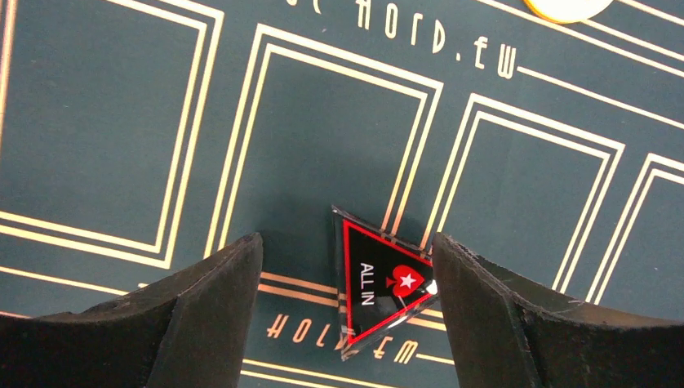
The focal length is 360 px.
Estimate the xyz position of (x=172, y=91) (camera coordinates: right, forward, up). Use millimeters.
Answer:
(-67, 141, 40)

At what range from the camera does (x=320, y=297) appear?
162 mm

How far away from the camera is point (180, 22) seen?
13.6cm

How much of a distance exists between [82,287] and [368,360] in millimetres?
132

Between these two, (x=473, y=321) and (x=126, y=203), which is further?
(x=126, y=203)

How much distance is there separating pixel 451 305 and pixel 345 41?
0.108m

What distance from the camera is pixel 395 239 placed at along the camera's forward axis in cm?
15.4

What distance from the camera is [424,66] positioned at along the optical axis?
14.6cm

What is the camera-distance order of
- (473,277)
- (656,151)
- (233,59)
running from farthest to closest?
1. (656,151)
2. (233,59)
3. (473,277)

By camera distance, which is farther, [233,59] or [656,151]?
[656,151]

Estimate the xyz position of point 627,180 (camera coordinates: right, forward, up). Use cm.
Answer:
(13.4, 16.2, 0.6)

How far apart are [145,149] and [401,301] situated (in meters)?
0.125

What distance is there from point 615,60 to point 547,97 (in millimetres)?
34

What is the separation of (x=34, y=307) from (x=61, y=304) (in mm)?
11

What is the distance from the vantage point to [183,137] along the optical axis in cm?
14.4

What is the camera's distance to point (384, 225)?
6.19 inches

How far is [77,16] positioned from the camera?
133mm

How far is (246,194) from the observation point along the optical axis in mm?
150

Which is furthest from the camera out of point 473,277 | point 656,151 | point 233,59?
point 656,151

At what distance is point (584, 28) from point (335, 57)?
0.352ft

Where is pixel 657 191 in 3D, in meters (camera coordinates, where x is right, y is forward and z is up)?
(0.151, 0.164, 0.001)

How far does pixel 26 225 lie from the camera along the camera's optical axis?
0.479ft

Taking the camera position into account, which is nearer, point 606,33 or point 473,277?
point 473,277
